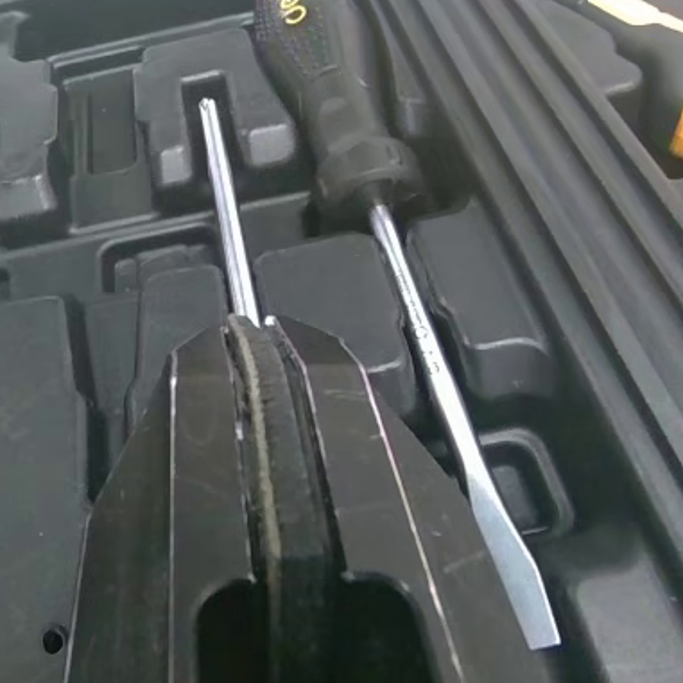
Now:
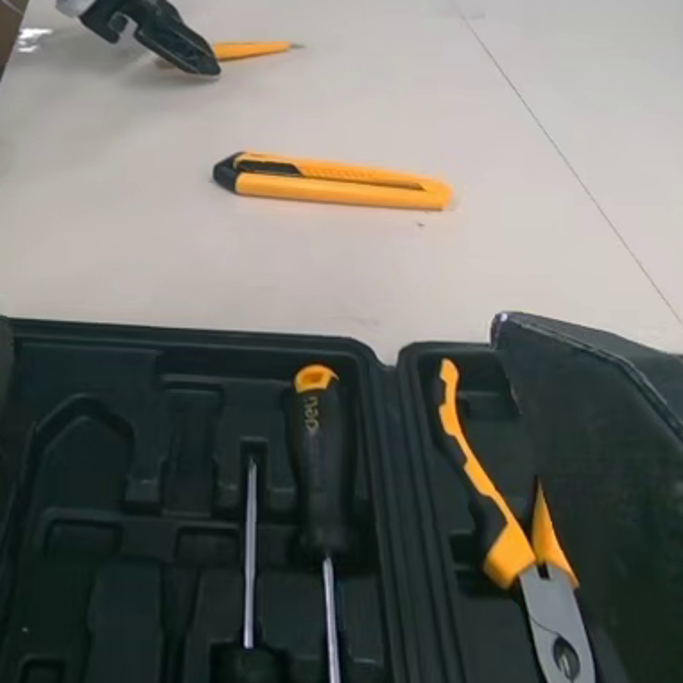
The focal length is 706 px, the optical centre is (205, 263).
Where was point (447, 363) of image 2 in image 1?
out of view
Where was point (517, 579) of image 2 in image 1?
out of view
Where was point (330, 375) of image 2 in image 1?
out of view
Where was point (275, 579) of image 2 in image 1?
[285, 256]
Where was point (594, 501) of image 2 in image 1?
on the gripper
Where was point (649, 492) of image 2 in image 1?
on the gripper
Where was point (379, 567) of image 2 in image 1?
[479, 183]
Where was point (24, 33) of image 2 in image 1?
out of view
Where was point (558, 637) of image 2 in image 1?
out of view
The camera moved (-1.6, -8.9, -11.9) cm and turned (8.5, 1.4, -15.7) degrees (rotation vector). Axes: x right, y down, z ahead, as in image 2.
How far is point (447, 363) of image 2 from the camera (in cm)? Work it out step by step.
In image 1: out of view, so can't triangulate
Depth ≈ 30.3 cm
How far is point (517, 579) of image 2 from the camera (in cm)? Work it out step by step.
In image 1: out of view, so can't triangulate
Depth ≈ 24.2 cm
